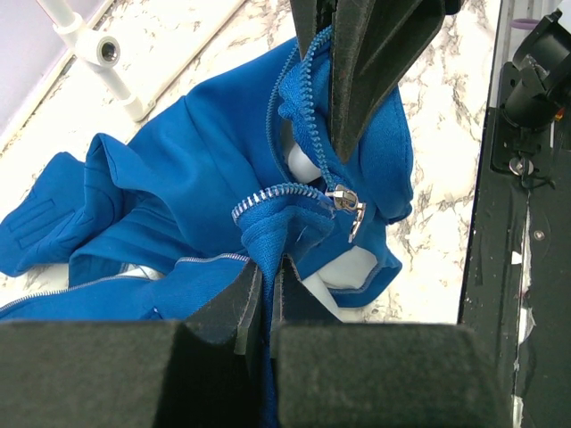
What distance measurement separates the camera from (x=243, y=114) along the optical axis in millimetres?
375

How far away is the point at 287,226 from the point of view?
0.12 m

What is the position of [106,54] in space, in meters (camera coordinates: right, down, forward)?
(-0.224, -0.202, 0.427)

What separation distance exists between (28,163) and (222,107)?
38.8cm

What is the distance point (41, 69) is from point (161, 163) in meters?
0.47

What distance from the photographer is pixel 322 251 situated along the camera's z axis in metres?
0.40

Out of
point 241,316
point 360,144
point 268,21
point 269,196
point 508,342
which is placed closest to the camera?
point 241,316

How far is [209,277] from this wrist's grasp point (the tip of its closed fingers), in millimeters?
65

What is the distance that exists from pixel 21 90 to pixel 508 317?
32.20 inches

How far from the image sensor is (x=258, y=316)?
0.315ft

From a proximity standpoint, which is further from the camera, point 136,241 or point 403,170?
point 136,241

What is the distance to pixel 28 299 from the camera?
1.179 ft

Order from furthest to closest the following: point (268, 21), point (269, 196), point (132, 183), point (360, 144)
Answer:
point (268, 21), point (132, 183), point (360, 144), point (269, 196)

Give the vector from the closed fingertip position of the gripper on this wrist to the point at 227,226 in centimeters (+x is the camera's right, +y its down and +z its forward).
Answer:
(-5.7, -1.0, 21.2)

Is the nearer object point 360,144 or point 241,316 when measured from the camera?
point 241,316

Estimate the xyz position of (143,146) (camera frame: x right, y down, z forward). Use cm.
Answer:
(-15.7, -7.7, 37.6)

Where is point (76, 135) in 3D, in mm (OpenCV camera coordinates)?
(-347, -136, 565)

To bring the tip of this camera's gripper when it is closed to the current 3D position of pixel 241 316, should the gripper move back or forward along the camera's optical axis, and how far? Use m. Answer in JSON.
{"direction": "back", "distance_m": 0.065}

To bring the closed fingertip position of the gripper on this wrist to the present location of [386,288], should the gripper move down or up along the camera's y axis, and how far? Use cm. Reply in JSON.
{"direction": "down", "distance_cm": 6.6}

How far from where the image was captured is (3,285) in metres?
0.47

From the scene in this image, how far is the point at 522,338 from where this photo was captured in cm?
38.7

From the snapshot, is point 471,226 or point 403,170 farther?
point 471,226

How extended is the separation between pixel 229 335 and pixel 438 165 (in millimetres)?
484

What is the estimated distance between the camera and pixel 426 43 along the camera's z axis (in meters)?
0.15

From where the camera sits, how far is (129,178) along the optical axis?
0.35 m

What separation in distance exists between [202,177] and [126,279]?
0.398ft

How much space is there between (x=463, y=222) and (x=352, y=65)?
0.38 metres
